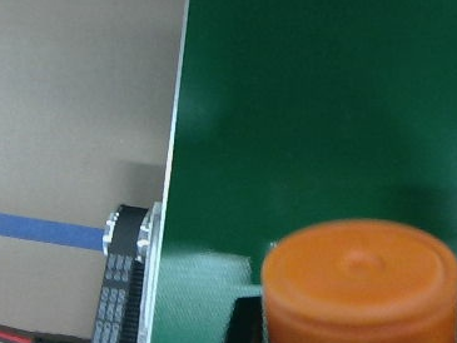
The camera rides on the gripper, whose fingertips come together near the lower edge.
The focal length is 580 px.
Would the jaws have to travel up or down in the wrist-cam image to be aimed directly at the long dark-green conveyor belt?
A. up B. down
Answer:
A
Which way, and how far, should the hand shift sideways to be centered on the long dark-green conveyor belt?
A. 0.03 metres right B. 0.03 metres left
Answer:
A
